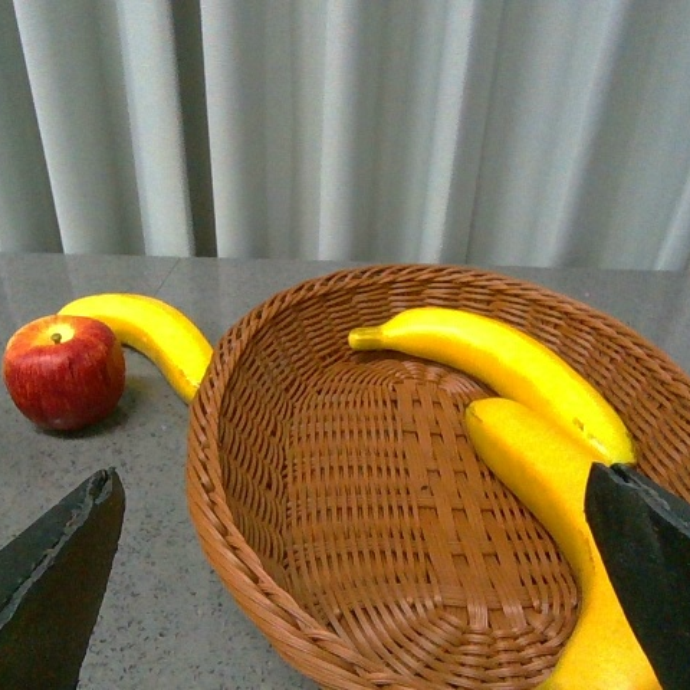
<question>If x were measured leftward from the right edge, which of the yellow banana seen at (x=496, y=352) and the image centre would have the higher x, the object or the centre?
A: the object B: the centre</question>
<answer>B</answer>
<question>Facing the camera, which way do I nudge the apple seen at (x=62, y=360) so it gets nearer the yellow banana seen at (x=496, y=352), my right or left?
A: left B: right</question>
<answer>A</answer>
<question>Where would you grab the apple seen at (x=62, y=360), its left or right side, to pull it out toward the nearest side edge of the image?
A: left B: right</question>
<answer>A</answer>
